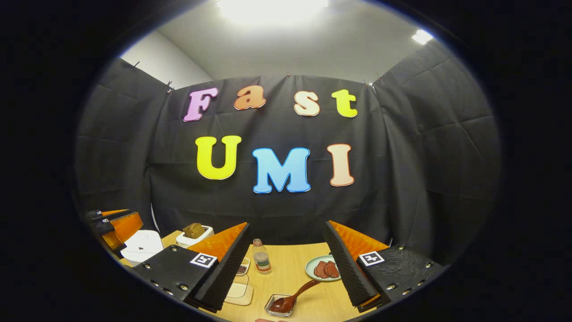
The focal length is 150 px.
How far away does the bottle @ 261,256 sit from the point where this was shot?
0.420 m
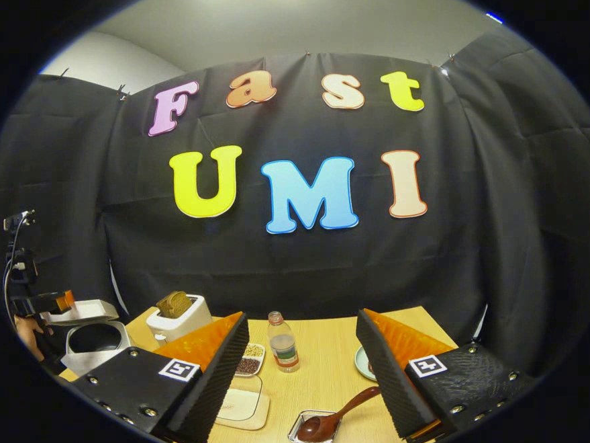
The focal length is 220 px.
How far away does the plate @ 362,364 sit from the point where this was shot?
0.404 m
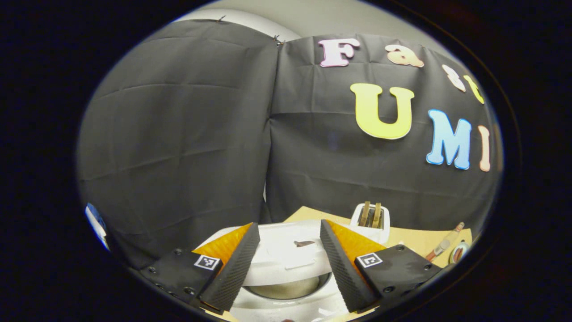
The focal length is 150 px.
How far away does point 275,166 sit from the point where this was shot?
0.878 m
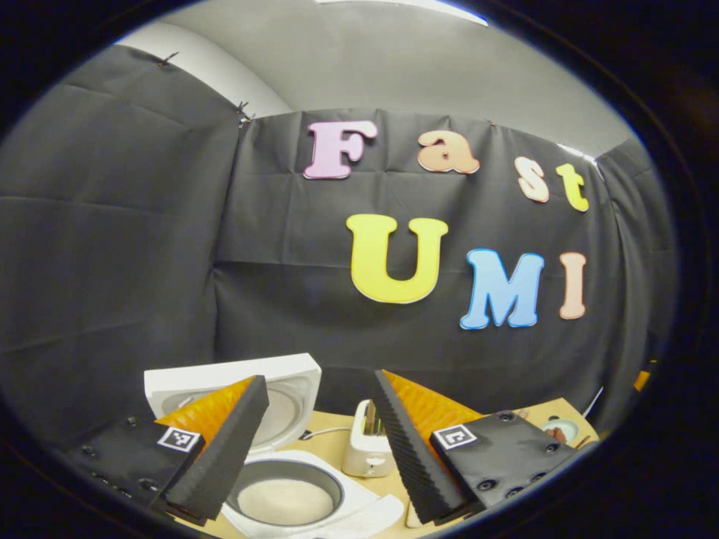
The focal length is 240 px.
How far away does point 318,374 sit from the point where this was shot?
0.331 m
